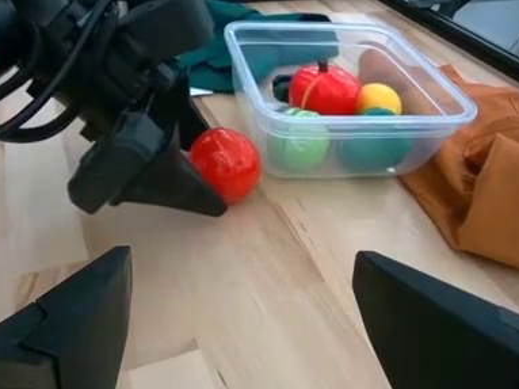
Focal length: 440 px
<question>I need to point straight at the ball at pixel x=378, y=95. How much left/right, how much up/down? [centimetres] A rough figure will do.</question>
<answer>14 cm to the right, then 0 cm up</answer>
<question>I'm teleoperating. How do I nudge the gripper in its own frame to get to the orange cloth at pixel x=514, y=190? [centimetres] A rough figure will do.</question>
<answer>20 cm to the right, then 4 cm down, then 18 cm forward</answer>
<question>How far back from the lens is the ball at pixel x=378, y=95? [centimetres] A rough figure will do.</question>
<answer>38 cm</answer>
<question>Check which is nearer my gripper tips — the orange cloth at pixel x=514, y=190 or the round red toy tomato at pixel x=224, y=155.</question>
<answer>the round red toy tomato</answer>
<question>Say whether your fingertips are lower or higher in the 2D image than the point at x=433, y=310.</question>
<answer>higher</answer>
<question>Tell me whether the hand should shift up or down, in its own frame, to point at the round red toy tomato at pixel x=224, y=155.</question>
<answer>down</answer>
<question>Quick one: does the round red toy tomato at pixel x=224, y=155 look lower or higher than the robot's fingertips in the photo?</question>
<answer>higher</answer>
